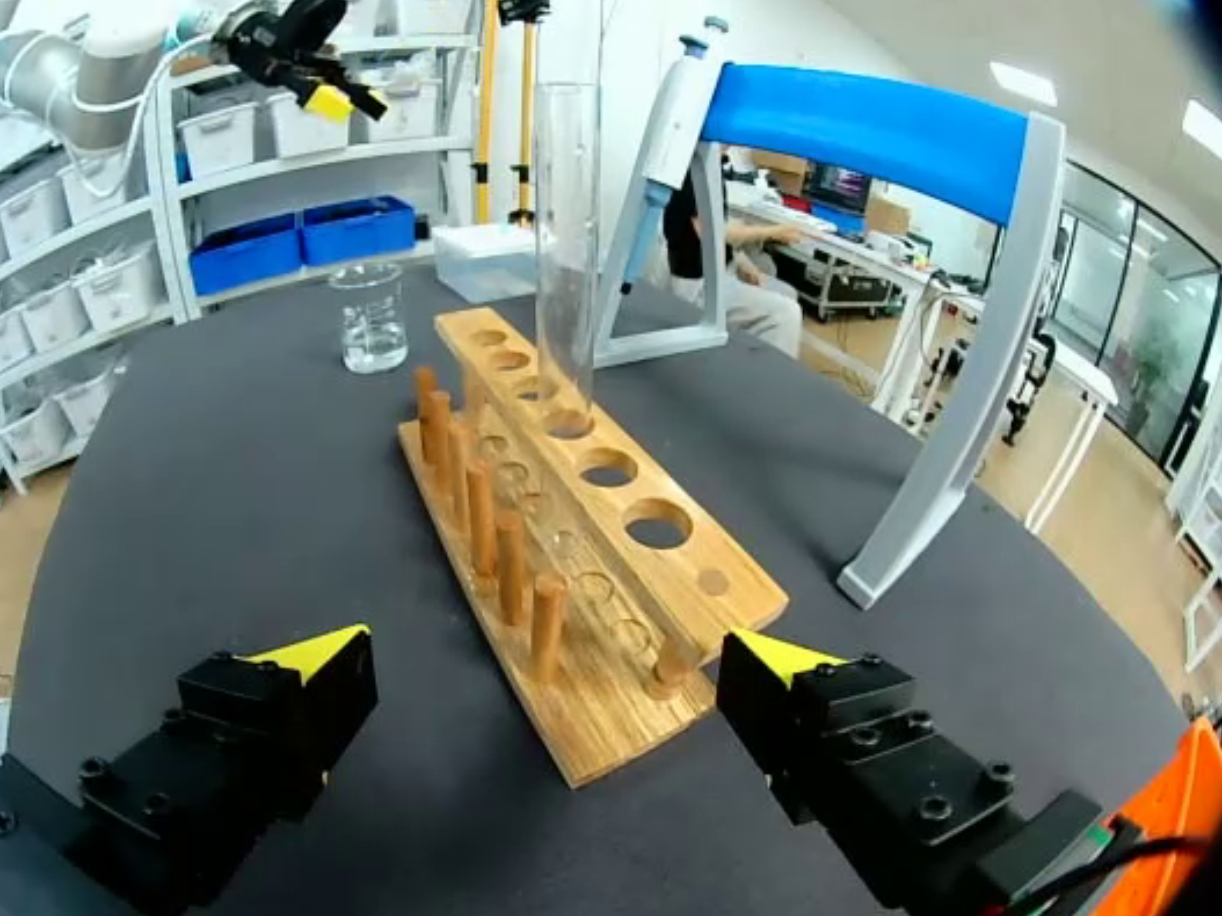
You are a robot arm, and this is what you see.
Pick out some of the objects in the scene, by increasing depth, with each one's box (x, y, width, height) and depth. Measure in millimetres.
1. wooden test tube rack: [399, 308, 389, 480], 215 mm
2. glass beaker: [329, 262, 79, 111], 353 mm
3. white plastic bin: [179, 102, 78, 77], 1107 mm
4. white plastic bin: [267, 93, 83, 65], 1182 mm
5. white plastic bin: [352, 79, 89, 62], 1341 mm
6. blue plastic bin: [190, 213, 114, 84], 1356 mm
7. blue plastic bin: [301, 195, 114, 72], 1497 mm

